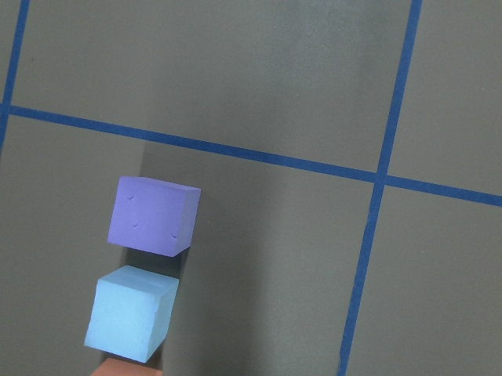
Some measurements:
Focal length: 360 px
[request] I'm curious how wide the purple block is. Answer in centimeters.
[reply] 7.6
